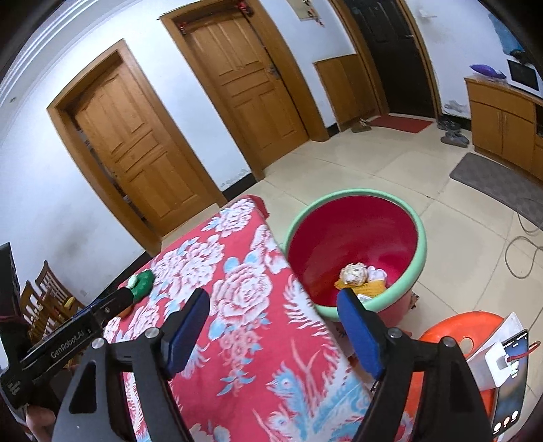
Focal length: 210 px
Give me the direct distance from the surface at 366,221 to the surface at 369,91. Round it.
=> ~258 centimetres
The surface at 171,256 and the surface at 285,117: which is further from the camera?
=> the surface at 285,117
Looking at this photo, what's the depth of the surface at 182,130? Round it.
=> ~152 centimetres
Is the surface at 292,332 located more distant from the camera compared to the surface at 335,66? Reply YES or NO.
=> NO
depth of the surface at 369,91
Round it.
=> ~195 centimetres
